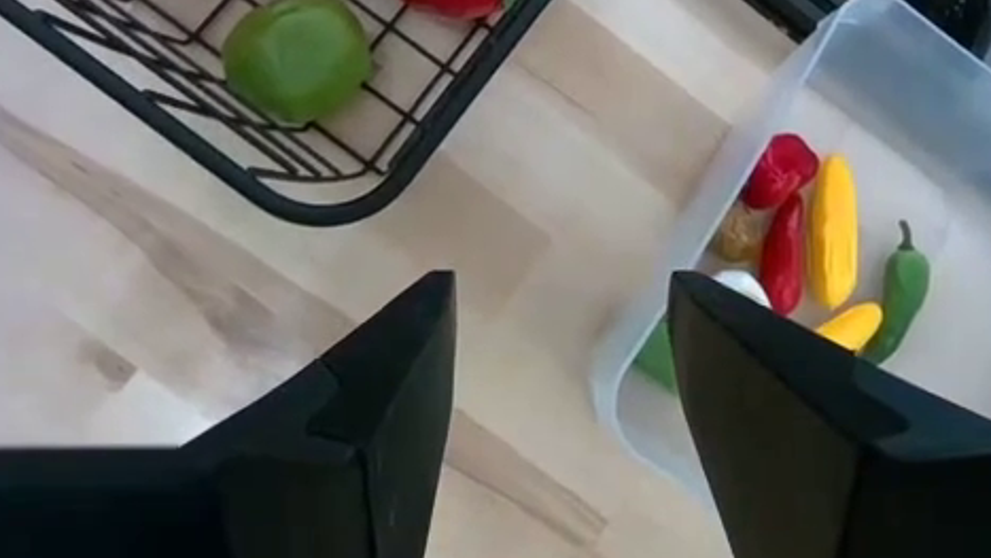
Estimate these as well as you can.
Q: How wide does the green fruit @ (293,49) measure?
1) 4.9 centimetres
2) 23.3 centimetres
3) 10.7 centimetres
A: 1) 4.9 centimetres
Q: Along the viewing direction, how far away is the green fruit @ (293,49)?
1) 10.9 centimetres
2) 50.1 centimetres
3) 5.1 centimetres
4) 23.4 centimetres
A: 4) 23.4 centimetres
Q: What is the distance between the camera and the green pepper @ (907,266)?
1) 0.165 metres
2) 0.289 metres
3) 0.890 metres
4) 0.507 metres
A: 2) 0.289 metres
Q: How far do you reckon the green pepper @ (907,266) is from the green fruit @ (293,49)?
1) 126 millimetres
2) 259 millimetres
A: 2) 259 millimetres
